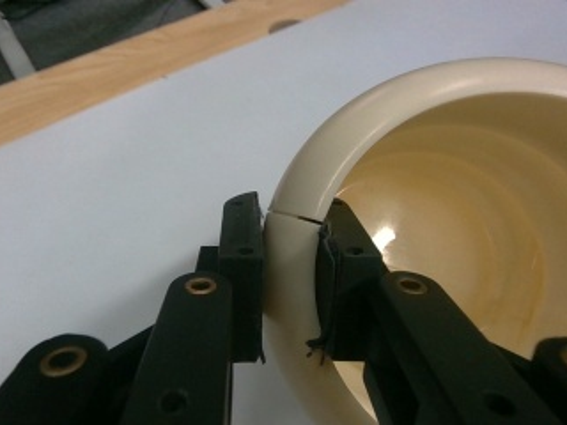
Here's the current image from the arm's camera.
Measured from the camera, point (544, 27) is 39.0 cm away.
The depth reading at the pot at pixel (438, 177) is 15.7 cm.
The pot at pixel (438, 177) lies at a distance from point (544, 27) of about 34.0 cm.
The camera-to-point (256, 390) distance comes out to 18.5 cm.
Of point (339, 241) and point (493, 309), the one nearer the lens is point (339, 241).
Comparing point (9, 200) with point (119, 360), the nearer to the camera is point (119, 360).
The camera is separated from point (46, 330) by 18.8 cm.
